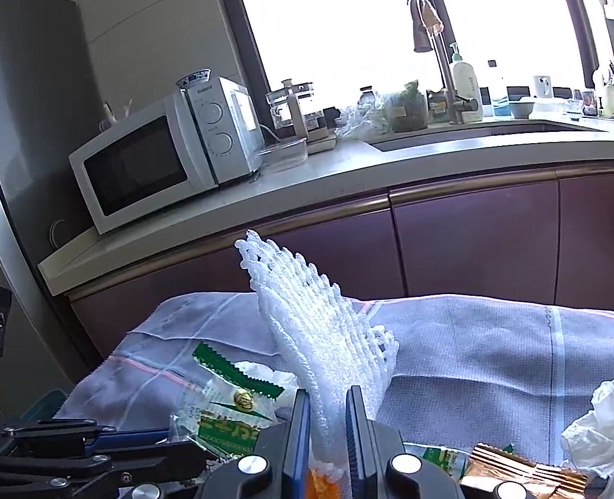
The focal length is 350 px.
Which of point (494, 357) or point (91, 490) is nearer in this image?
point (91, 490)

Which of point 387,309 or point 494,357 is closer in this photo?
point 494,357

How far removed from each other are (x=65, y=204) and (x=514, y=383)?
1028 millimetres

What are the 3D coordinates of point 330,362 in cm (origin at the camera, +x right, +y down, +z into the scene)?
(0.9, 4.6, 13.4)

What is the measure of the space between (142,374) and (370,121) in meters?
0.939

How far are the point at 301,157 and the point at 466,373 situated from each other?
67.7 centimetres

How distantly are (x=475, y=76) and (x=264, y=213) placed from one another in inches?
34.62

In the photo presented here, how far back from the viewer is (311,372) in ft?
0.398

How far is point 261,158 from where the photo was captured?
810mm

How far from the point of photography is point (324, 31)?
1.071 m

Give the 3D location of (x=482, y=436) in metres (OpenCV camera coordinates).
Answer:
(0.102, 0.104, 0.158)

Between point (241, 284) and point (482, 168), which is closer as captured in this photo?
point (482, 168)

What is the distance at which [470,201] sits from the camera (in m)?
0.559

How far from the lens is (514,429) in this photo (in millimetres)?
151

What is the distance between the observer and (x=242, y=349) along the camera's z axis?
30.6 cm

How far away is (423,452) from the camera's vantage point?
0.531 ft

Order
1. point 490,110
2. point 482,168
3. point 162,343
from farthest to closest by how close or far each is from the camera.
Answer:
point 490,110 > point 482,168 > point 162,343

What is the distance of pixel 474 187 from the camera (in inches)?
21.64

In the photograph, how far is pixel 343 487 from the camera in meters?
0.155

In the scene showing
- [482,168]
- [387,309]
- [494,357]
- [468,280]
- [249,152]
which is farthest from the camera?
[249,152]

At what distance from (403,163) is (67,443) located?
1.842 feet

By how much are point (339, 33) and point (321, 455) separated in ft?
4.250

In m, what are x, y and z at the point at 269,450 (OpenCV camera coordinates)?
(-0.011, 0.053, 0.080)
